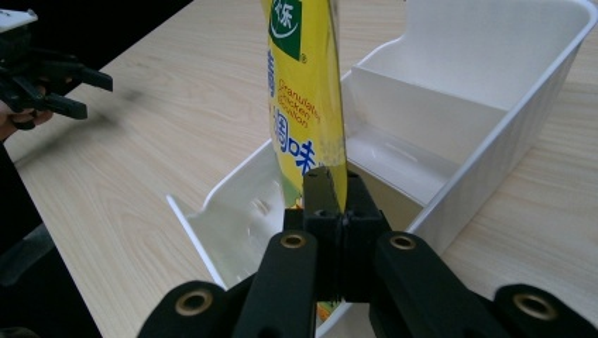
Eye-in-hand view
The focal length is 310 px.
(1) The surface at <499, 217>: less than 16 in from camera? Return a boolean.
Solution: true
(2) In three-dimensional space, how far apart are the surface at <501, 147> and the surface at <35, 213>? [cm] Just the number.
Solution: 153.8
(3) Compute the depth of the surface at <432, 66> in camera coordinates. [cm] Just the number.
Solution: 25.7
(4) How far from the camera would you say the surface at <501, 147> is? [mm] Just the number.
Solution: 156
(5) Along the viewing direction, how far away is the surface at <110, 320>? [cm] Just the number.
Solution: 24.9
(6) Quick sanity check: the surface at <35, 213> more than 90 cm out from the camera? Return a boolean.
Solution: true
